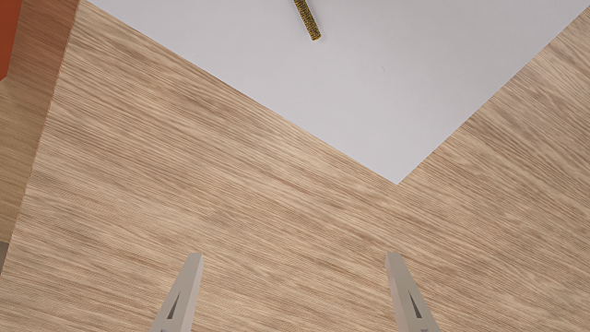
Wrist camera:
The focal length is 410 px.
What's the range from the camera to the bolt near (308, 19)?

Maybe 36.8 cm.

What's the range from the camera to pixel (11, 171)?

Maybe 139.1 cm.

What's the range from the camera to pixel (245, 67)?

Maybe 40.8 cm.

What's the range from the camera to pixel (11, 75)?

Maybe 118.5 cm.

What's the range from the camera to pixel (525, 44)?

Maybe 39.7 cm.

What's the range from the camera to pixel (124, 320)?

Maybe 66.1 cm.

